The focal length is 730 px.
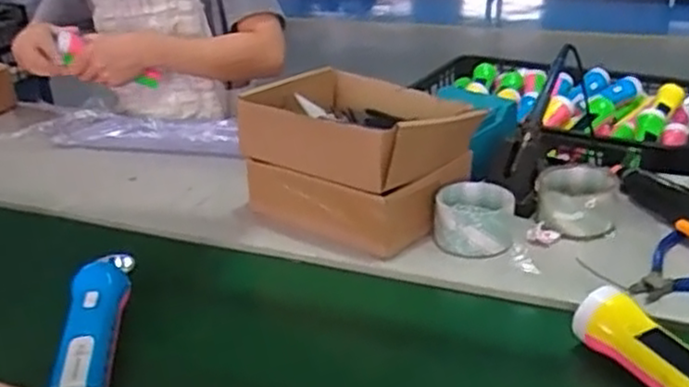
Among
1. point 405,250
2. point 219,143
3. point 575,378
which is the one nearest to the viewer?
point 575,378

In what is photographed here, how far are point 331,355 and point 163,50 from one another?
69.3 centimetres

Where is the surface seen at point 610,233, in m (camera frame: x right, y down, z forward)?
(0.291, 0.044, 0.794)

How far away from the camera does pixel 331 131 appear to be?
0.744 meters

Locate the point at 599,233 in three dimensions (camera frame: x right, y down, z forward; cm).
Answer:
(27.9, 4.4, 79.3)

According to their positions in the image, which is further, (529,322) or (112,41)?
(112,41)

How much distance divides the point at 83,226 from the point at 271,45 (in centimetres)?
50.9

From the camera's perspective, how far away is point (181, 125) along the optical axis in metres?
1.056

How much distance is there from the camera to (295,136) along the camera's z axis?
784 millimetres

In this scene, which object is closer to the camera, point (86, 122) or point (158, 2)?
point (86, 122)

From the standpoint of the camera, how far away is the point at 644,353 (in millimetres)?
572

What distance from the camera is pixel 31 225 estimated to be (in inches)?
36.50

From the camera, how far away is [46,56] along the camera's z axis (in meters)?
1.130

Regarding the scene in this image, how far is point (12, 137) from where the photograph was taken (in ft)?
3.701

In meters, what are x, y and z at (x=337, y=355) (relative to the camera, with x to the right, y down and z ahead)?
(-0.006, 0.150, 0.672)

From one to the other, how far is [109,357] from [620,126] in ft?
3.882

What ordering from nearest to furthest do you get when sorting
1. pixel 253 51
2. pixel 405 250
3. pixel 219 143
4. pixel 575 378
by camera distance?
pixel 575 378 → pixel 405 250 → pixel 219 143 → pixel 253 51

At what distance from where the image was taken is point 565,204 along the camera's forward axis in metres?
0.784

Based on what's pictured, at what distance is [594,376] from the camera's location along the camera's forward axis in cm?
60.6

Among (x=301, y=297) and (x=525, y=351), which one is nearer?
(x=525, y=351)

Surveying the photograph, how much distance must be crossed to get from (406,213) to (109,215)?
0.413 meters

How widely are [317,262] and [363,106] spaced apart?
0.242m

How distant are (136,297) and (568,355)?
412 millimetres
